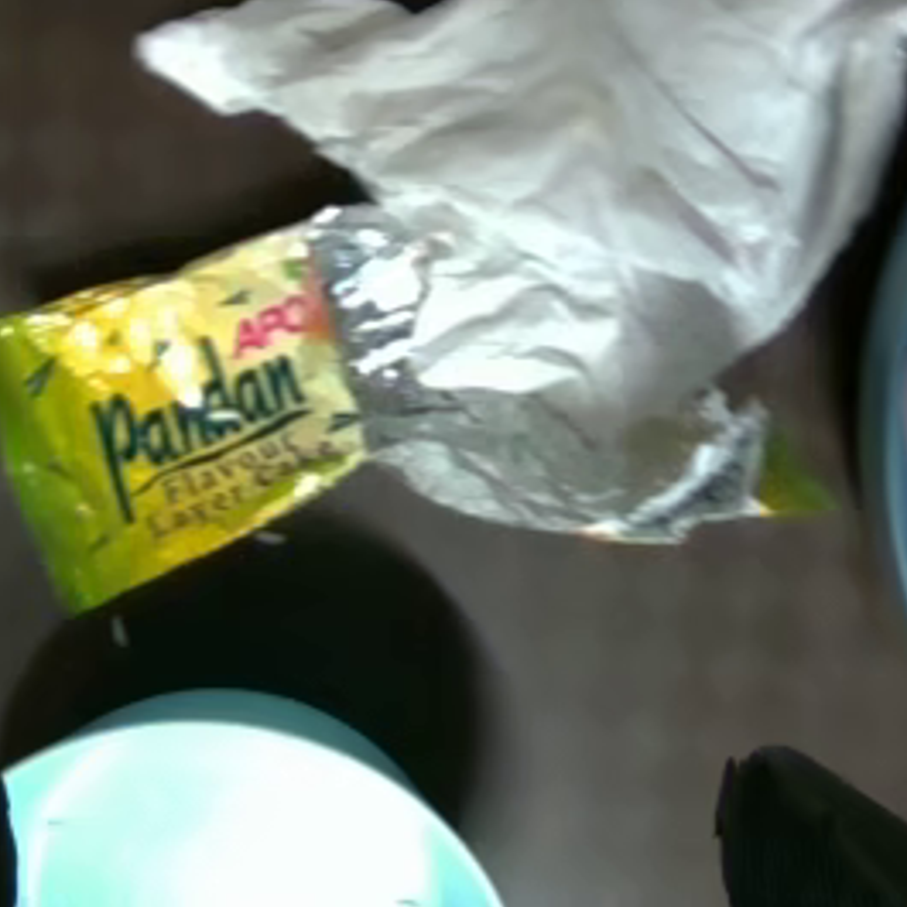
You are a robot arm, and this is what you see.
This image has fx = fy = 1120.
is a 4 centimetres opening between the fingers too small for the yellow-green wrapper? Write 1 for yes and 0 for no. 1
In the frame, is the brown tray near x=559, y=669 to the right or to the left of the light blue cup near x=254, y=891? right
If the robot picked up the yellow-green wrapper, would it need to carry it left or right to reach the brown tray near x=559, y=669? right
Ignoring left and right, is the brown tray near x=559, y=669 up or down from the yellow-green wrapper in the picture? down
For reaching the light blue cup, does the brown tray near x=559, y=669 go up or down in the picture? down
